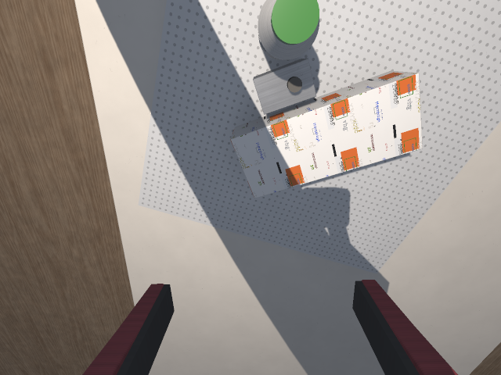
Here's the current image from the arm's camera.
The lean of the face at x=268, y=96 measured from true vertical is 90 deg.
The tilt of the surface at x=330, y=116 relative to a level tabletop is 0 deg.
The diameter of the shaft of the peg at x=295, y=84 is 1.5 cm.
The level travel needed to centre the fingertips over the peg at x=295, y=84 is 6.4 cm.
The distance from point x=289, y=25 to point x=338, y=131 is 13.9 cm.
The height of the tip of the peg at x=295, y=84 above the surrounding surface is 1.1 cm.
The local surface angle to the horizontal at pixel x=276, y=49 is 68 deg.
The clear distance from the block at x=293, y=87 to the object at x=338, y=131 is 1.0 cm.
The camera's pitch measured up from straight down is 28 deg.
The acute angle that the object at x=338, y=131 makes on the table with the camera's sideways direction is 20 deg.
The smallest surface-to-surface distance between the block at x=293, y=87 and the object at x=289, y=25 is 0.6 cm.
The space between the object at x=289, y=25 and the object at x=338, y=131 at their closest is 5.5 cm.
